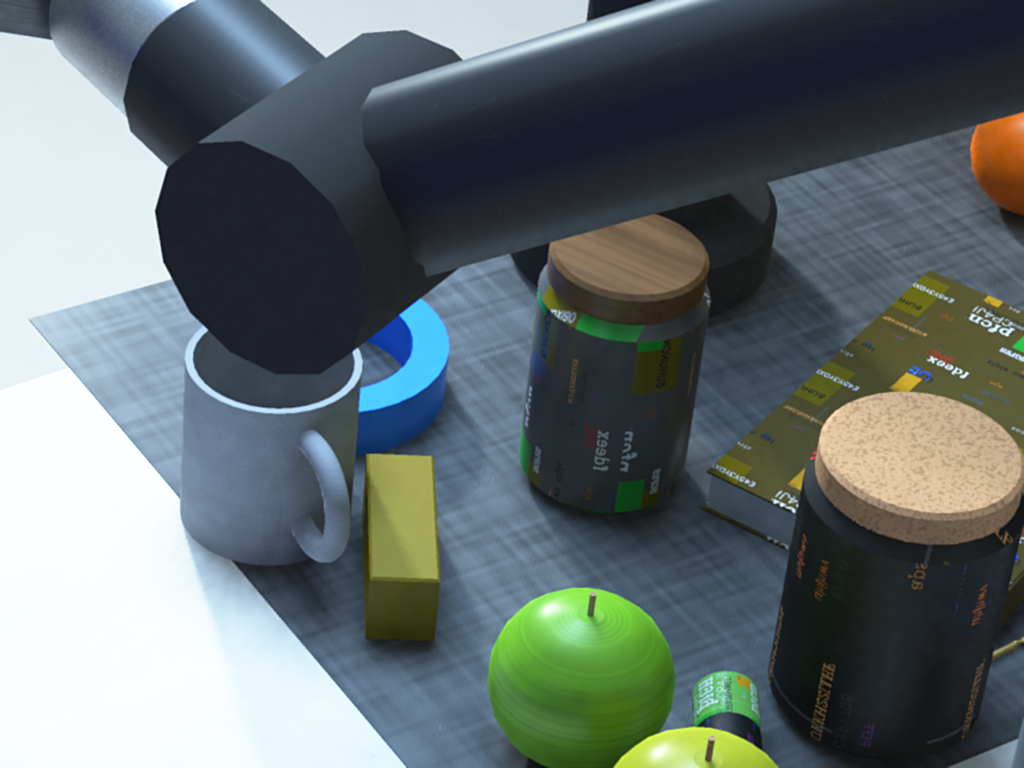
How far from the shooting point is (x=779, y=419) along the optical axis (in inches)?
54.80

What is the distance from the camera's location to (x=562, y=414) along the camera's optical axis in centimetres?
133.2

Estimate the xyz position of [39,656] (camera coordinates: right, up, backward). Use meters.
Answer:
(-0.183, -0.106, -1.260)

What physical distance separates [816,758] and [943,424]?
0.458 ft

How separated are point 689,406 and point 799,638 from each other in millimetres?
142

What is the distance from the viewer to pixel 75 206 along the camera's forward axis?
9.973 feet

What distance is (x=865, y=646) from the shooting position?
3.991 ft

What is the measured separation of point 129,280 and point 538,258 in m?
1.518

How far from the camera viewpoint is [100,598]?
129.1 cm

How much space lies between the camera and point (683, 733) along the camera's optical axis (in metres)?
1.161

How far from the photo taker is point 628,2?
141.0cm

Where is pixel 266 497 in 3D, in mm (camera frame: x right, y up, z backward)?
(-98, -45, -1294)

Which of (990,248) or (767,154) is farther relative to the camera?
(990,248)

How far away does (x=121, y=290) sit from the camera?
2.938 metres

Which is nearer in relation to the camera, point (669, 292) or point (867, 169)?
point (669, 292)

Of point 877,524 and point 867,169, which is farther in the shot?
point 867,169

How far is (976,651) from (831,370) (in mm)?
226

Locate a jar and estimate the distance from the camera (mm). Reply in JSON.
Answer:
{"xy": [615, 365], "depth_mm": 1309}
